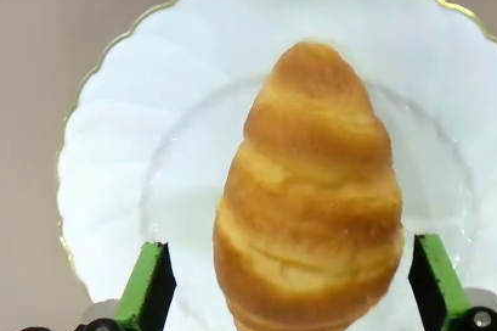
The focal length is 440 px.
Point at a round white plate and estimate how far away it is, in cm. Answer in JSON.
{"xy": [154, 125], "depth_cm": 16.4}
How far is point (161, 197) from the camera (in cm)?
17.5
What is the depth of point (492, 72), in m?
0.138
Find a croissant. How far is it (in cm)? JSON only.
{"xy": [309, 235], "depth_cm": 13.0}
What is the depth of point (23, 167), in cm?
19.6
